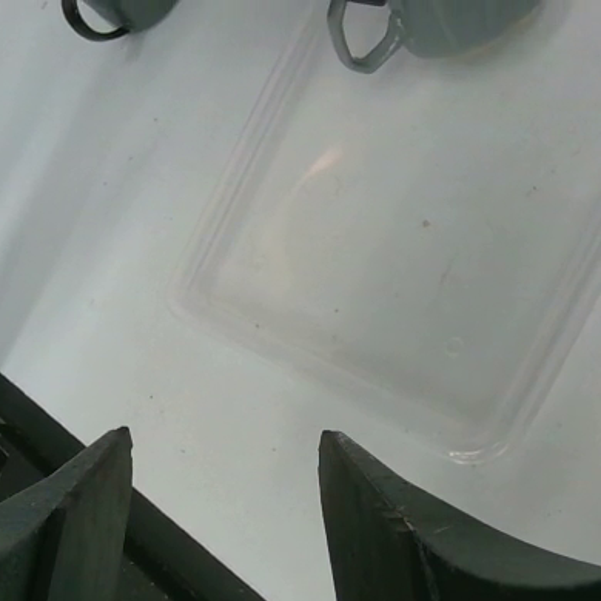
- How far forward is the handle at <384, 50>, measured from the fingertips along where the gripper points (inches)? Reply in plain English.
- In the pointing direction, the distance still to close between the jaws and the handle at <384, 50> is 12.3 inches.
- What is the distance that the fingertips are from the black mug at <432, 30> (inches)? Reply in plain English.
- The black mug at <432, 30> is located 11.4 inches from the end effector's fingertips.
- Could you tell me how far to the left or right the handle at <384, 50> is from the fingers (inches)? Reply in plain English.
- I need to move sideways to line up with the handle at <384, 50>, and the move is 3.9 inches to the right.
